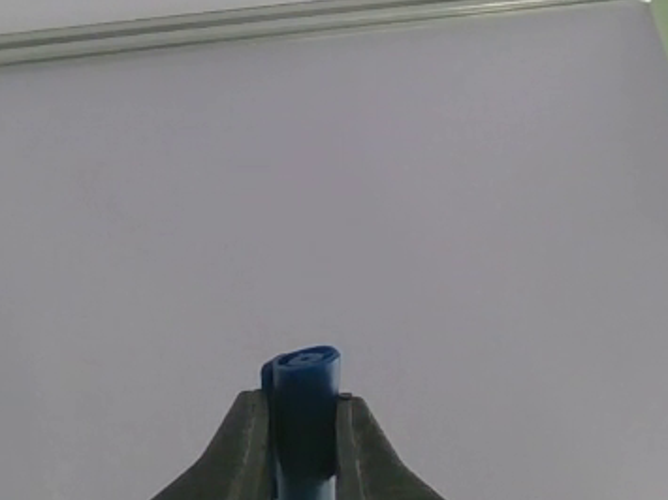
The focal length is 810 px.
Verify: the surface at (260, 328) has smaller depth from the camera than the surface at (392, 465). No
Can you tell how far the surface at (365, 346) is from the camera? 88.8 cm
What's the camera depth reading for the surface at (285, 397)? 13.8 cm
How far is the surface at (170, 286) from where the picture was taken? 88.3 cm
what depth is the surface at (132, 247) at 89.1 cm
